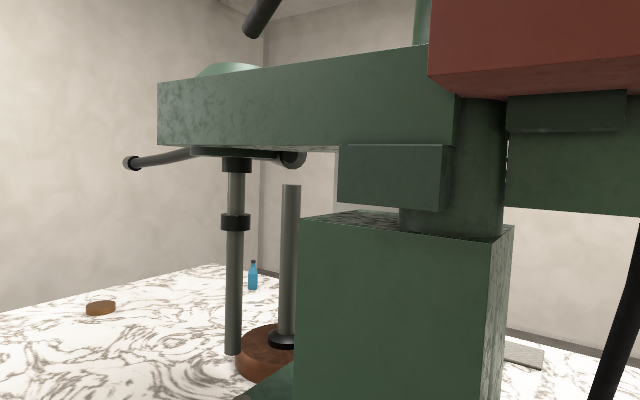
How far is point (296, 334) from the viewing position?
1090mm

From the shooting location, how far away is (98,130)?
414.7 cm

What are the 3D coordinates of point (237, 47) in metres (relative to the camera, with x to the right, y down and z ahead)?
(-1.232, -2.276, 5.709)

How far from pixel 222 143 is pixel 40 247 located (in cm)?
362.6

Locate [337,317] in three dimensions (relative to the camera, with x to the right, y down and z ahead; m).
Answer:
(0.046, 0.311, 1.011)

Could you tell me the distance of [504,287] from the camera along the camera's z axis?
1025 millimetres

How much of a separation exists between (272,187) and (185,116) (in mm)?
5127

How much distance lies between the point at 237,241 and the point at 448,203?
0.926 metres

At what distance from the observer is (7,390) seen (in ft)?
4.935

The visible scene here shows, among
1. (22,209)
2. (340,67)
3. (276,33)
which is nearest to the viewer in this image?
(340,67)

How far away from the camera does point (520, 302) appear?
4.420m

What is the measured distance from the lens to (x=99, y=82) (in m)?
4.116

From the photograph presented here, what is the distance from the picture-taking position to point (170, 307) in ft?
7.976

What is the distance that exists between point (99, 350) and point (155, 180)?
322.4cm

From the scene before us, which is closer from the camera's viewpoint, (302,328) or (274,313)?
(302,328)

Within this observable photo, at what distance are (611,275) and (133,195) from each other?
17.444ft

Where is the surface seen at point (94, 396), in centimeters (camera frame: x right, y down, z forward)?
(-87.8, 76.5, 148.9)

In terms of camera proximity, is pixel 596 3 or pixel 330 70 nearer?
pixel 596 3

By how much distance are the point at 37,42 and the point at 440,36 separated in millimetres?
4309

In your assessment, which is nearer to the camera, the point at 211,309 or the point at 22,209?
the point at 211,309

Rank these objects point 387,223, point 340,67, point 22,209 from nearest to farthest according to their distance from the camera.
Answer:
1. point 340,67
2. point 387,223
3. point 22,209

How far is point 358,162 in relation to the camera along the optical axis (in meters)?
0.900

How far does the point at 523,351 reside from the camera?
6.506 ft
